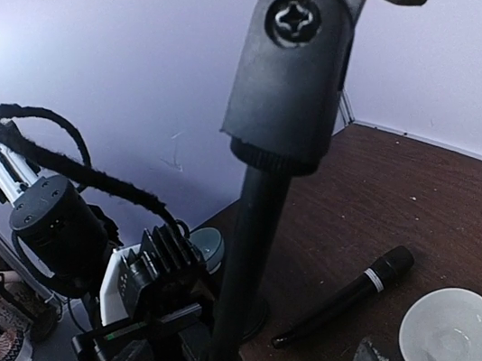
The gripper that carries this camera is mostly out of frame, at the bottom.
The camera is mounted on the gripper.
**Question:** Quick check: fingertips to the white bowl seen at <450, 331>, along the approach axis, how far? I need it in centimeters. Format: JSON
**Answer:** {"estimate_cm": 13.5}

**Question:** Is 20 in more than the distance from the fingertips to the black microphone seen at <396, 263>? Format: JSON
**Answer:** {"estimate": true}

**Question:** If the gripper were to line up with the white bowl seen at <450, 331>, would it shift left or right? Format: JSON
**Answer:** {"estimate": "right"}

